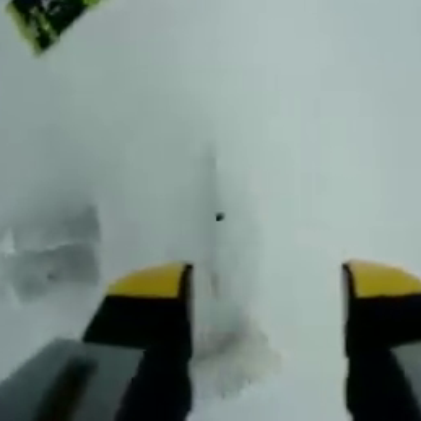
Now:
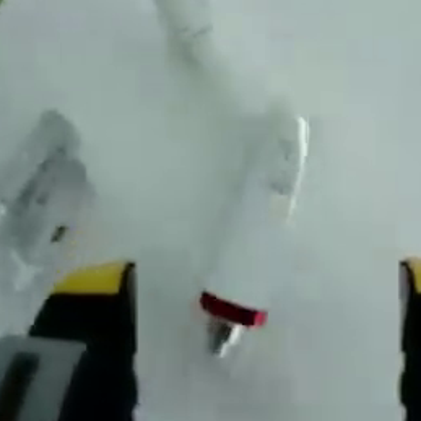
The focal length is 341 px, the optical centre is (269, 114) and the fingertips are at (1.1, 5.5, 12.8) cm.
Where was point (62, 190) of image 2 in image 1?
[68, 281]
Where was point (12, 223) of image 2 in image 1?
[17, 266]
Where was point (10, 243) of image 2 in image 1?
[11, 281]
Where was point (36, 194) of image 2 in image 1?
[46, 267]
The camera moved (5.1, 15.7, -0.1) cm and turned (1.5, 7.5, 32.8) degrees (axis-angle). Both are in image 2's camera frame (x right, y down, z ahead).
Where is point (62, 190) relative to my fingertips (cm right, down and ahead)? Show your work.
Match in image 1: (68, 281)
Lens distortion: too large to triangulate
Depth by eye ≈ 18.7 cm
Right of the camera ≈ -13.3 cm
Down from the camera ≈ 4.9 cm
Offset = (right, down, depth) − fingertips = (-13.3, 4.9, 18.7) − (1.1, 5.5, 12.8) = (-14.4, -0.6, 5.9) cm
Between the fingers? no
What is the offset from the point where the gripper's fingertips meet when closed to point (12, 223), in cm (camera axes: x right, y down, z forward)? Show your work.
Match in image 1: (17, 266)
Lens distortion: too large to triangulate
Depth by eye ≈ 18.7 cm
Right of the camera ≈ -18.8 cm
Down from the camera ≈ 8.0 cm
Offset = (right, down, depth) − fingertips = (-18.8, 8.0, 18.7) − (1.1, 5.5, 12.8) = (-19.9, 2.5, 5.9) cm
Between the fingers? no
